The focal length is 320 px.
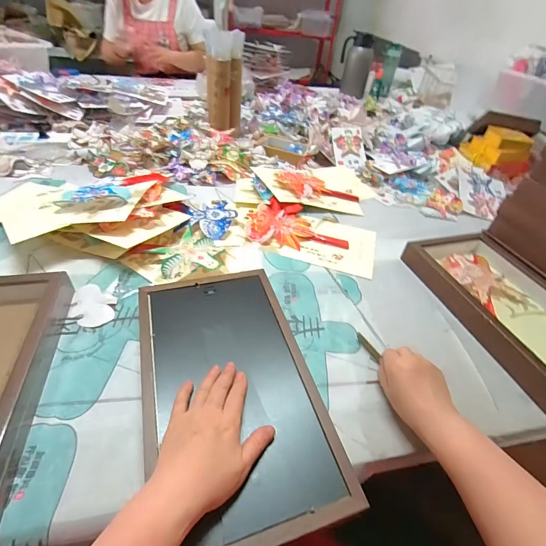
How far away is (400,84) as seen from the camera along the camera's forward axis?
74.94 inches

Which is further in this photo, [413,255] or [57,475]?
[413,255]

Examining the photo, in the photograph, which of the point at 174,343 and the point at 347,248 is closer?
the point at 174,343

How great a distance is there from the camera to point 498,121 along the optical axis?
1054 millimetres

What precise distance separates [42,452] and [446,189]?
1041 mm

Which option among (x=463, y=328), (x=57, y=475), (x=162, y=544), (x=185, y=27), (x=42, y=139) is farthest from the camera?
(x=185, y=27)

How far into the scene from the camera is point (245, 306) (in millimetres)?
481

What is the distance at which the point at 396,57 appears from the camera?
1681mm

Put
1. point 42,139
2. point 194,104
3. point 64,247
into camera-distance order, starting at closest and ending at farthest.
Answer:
point 64,247 → point 42,139 → point 194,104

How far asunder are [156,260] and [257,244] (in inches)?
7.99

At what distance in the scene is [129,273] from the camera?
57.2 cm

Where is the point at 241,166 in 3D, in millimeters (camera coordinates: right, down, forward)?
(-88, -301, 898)

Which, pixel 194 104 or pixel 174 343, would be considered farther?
pixel 194 104

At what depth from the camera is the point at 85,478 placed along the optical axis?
1.116 ft

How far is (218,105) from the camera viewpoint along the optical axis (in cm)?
103.1

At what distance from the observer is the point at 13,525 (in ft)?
1.011

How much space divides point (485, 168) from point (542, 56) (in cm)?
58.4

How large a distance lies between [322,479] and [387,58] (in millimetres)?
2011

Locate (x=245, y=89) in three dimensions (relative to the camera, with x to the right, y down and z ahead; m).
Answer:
(-0.115, -0.773, 1.339)

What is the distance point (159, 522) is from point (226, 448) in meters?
0.076

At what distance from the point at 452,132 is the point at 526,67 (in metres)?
0.444

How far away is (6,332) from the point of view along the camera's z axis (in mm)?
592

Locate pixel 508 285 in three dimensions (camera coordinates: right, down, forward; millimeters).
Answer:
(468, 25, 632)
